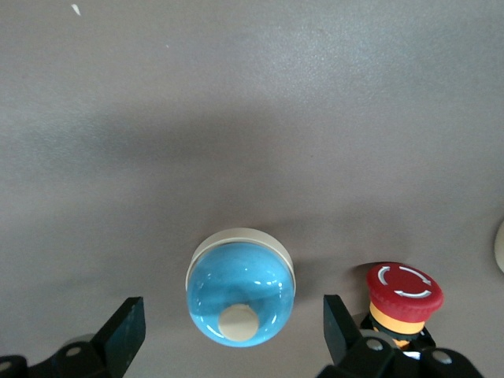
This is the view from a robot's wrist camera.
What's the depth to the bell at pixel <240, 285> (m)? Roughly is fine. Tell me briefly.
Roughly 0.15 metres from the viewpoint.

